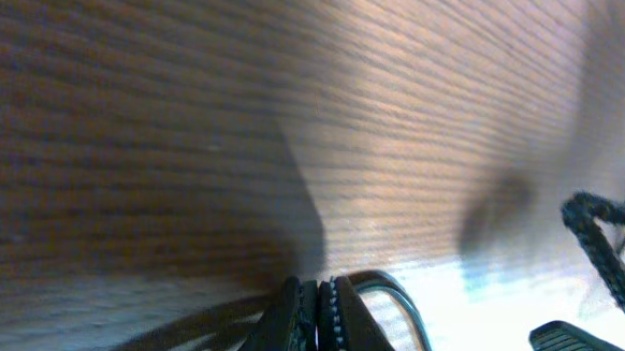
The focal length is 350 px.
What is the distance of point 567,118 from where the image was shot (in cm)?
18.3

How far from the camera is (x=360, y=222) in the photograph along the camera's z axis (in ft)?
0.35

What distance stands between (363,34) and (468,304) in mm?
148

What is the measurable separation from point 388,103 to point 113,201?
0.07 m

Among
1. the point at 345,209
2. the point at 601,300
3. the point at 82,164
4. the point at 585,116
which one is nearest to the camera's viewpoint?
the point at 82,164

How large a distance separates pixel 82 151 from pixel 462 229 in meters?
0.14

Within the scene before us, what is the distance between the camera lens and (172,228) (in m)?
0.07

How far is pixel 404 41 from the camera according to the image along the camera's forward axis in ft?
0.32

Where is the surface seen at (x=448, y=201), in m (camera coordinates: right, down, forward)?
(0.053, 0.010, 0.135)

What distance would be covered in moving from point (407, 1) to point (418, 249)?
3.39 inches

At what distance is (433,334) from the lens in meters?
0.16

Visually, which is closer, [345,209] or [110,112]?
[110,112]

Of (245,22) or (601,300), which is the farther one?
(601,300)

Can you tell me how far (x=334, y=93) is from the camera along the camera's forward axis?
0.09 m

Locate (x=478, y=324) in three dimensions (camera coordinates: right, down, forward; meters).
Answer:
(0.092, 0.082, 0.190)

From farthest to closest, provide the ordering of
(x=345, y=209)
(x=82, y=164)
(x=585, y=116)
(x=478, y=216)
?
(x=585, y=116) → (x=478, y=216) → (x=345, y=209) → (x=82, y=164)

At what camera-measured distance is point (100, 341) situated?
72 mm

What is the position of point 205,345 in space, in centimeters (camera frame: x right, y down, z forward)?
(-2.7, 4.3, 8.8)

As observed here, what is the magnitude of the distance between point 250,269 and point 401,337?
8.8cm

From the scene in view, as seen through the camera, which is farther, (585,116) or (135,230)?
(585,116)

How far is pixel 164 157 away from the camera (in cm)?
6.9

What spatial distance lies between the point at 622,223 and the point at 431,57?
14.9 centimetres

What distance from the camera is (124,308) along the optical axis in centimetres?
7.3
